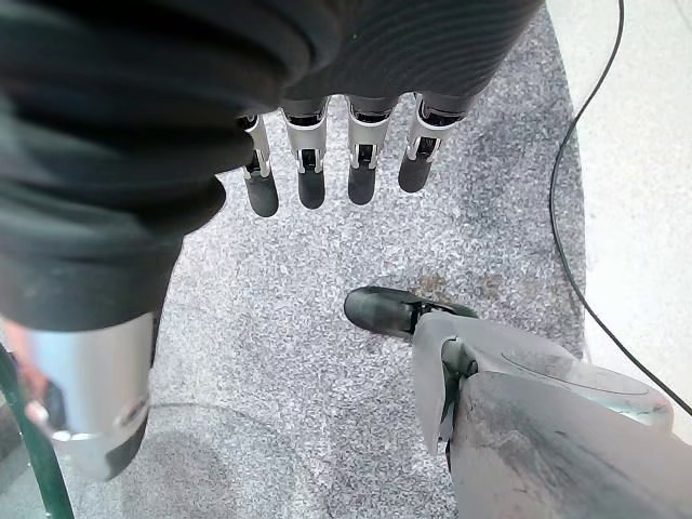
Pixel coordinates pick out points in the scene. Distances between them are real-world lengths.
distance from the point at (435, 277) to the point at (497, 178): 172 millimeters
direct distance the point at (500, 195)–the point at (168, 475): 689 millimeters
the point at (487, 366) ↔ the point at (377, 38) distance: 158 millimeters
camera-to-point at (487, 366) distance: 175 millimeters
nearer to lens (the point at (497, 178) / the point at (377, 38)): the point at (377, 38)
